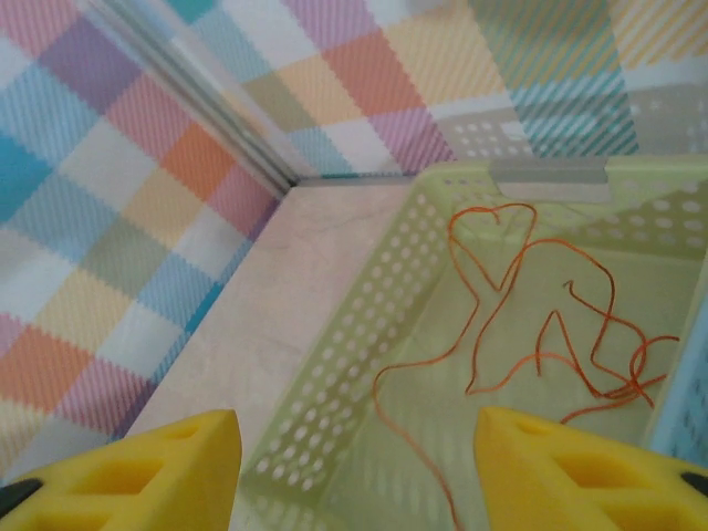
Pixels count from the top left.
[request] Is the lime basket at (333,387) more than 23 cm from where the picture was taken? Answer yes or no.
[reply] yes
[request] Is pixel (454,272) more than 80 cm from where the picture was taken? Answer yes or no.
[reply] no
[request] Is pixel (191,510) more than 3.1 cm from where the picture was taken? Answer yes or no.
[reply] yes
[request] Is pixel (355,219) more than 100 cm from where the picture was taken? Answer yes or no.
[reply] no
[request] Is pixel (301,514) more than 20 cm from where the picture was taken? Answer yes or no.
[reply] yes
